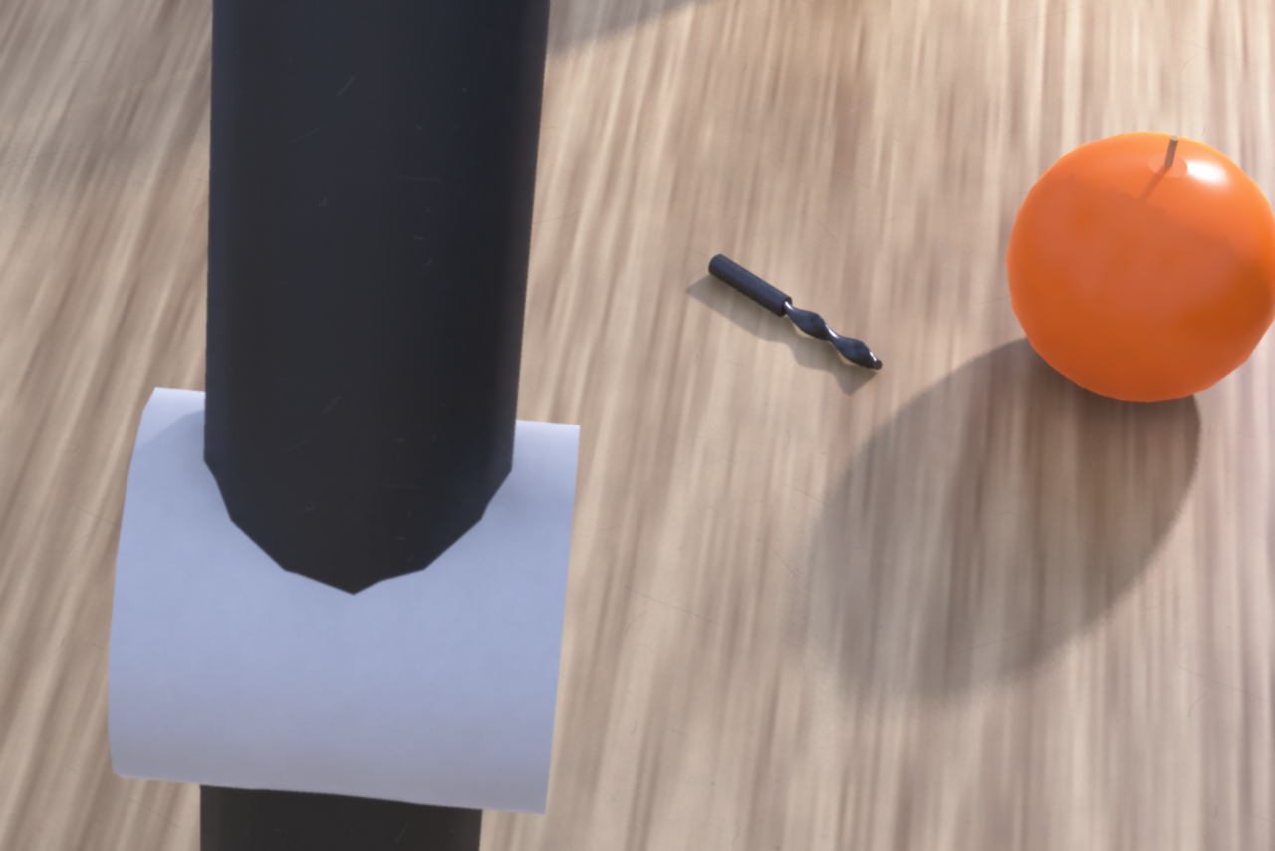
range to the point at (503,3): 57.2 centimetres
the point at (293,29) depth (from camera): 56.7 centimetres
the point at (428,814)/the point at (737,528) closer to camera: the point at (428,814)
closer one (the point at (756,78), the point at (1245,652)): the point at (1245,652)
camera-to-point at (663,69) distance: 111.4 centimetres
